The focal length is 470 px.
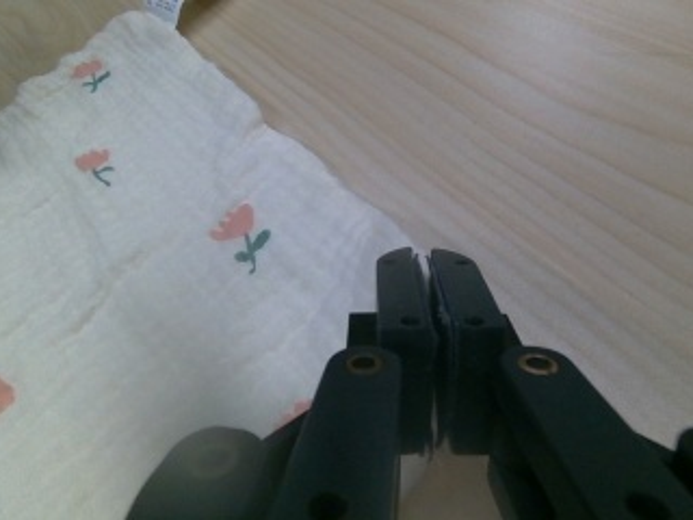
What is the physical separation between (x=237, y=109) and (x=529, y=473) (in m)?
0.18

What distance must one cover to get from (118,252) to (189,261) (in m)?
0.03

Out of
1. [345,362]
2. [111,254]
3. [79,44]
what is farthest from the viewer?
[79,44]

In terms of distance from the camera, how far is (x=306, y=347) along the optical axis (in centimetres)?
13.8

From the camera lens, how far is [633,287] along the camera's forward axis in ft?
0.40

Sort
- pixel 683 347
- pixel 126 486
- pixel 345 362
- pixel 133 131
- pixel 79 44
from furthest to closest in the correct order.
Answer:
pixel 79 44 > pixel 133 131 > pixel 126 486 > pixel 683 347 > pixel 345 362

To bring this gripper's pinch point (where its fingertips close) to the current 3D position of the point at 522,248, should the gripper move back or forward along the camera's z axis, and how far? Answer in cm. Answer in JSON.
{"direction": "forward", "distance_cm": 2.3}

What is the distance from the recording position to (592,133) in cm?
14.7

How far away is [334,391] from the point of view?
64 millimetres

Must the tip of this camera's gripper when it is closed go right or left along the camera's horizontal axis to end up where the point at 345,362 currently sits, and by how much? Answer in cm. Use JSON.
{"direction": "left", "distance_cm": 1.7}

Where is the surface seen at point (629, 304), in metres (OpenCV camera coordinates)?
(0.075, 0.012, 0.119)

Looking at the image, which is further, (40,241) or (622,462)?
(40,241)

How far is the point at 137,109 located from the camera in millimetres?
223

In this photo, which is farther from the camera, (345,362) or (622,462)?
(345,362)

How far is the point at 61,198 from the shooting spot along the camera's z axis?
20.6cm

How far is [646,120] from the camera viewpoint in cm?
14.4

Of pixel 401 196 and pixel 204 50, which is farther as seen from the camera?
pixel 204 50

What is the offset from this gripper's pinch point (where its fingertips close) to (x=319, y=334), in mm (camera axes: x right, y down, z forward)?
(-25, 15, 27)

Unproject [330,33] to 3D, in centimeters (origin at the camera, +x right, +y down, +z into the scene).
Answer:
(-0.7, -10.2, 21.2)

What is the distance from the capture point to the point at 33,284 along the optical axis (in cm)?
18.4

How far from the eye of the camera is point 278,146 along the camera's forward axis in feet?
0.60

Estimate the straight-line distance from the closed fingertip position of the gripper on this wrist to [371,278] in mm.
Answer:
31

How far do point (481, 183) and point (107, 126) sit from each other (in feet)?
0.57

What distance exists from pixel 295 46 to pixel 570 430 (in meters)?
0.20

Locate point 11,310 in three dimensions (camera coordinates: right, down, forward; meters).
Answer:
(-0.122, 0.019, 0.181)

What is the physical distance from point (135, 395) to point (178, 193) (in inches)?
3.04
